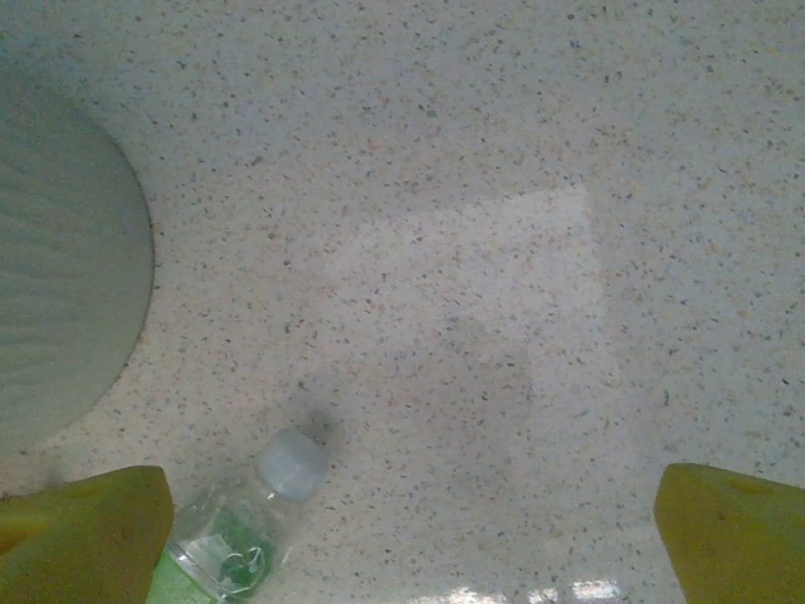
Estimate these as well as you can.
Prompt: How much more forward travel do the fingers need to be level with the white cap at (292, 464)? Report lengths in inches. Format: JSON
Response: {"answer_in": 4.0}

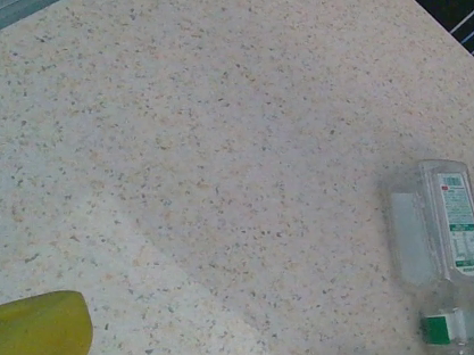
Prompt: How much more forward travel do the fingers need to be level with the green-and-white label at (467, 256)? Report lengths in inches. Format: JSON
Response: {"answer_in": 7.4}

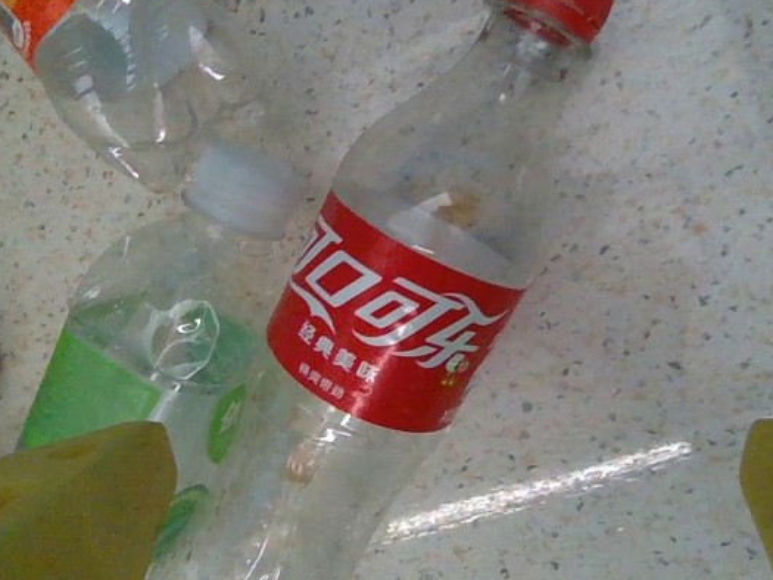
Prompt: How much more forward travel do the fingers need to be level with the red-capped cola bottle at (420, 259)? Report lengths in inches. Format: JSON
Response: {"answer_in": 2.0}

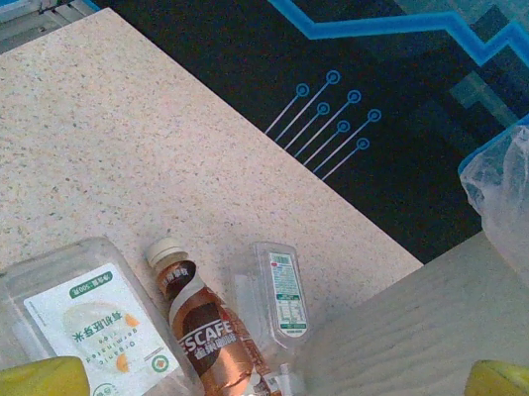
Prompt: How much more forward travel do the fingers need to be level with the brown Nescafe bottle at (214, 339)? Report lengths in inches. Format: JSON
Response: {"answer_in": 5.9}

